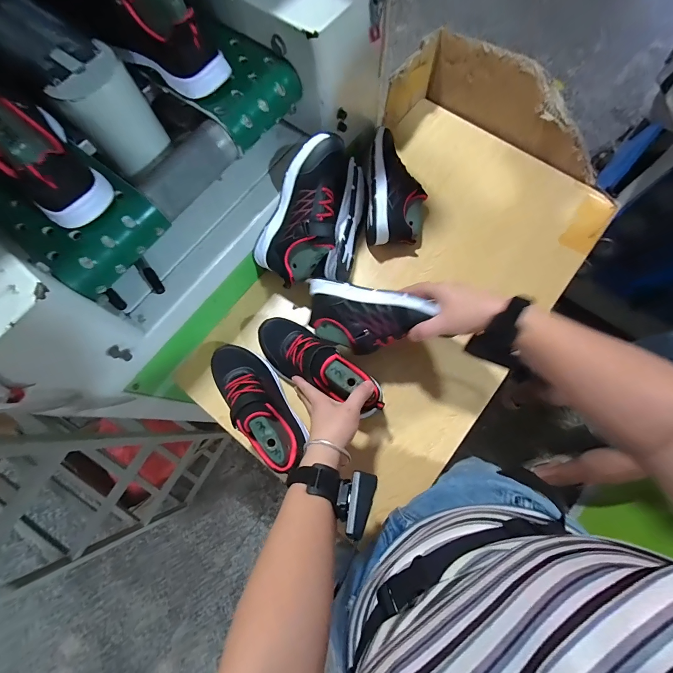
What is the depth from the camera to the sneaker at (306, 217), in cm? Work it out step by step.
Opposite edges: (337, 134), (280, 277)
Actual size across the line of sight ≈ 26.1 cm
Size in the image = √((337 − 280)² + (277 − 134)²) = 154 px
Focal length ≈ 330 px
Distance from the camera = focal length × actual size / size in the image = 330 × 26.1 / 154 = 55.9 cm
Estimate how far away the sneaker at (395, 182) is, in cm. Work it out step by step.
Opposite edges: (382, 126), (382, 246)
Actual size across the line of sight ≈ 22.9 cm
Size in the image = 246 − 126 = 120 px
Distance from the camera = focal length × actual size / size in the image = 330 × 22.9 / 120 = 63.0 cm
